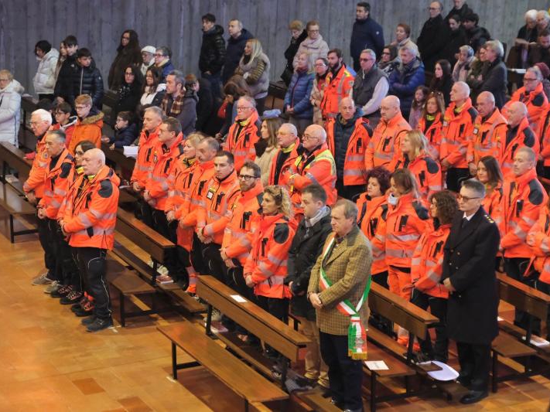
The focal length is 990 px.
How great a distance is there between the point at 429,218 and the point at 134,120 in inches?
235

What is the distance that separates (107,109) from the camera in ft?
56.2

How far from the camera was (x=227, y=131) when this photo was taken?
13.2m

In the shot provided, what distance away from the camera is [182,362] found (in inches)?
355

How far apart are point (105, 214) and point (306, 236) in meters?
2.53

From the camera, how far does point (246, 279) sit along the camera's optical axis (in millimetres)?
8486

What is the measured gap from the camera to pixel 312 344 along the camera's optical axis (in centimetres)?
814

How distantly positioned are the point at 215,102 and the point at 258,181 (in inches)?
214

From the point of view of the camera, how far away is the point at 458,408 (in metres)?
8.05

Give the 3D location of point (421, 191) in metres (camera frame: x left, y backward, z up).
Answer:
(-1.49, -10.04, 0.15)

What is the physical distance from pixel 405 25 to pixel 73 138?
18.0 ft

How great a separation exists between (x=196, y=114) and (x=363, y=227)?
489cm

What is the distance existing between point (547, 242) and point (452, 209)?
1.10m

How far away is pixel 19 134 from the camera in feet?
52.2

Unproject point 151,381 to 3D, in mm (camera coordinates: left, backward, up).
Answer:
(1076, -8579, -1527)

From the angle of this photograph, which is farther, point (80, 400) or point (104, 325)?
point (104, 325)

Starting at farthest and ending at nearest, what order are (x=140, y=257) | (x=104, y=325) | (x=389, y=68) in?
(x=389, y=68), (x=140, y=257), (x=104, y=325)

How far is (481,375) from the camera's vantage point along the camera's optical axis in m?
8.17

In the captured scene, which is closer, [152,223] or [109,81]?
[152,223]

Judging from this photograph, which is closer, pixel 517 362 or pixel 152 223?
pixel 517 362

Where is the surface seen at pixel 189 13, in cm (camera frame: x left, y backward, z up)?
(160, -1850, 361)

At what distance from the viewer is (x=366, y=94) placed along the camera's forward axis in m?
13.1

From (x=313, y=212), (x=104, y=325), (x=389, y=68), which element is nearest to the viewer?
(x=313, y=212)
